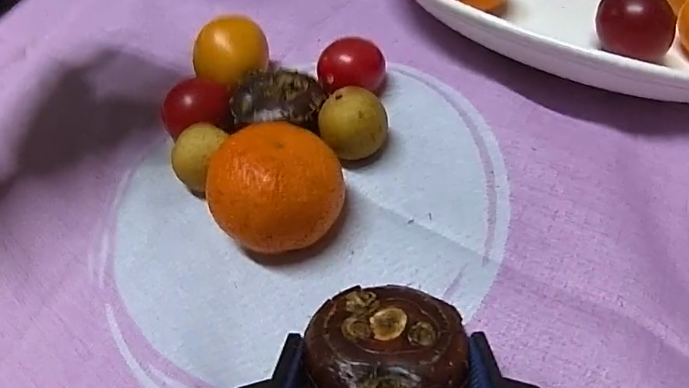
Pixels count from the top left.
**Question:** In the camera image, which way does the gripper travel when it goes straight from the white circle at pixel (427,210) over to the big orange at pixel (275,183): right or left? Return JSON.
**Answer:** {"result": "left"}

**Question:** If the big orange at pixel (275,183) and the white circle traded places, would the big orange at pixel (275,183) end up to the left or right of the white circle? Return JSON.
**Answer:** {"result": "right"}

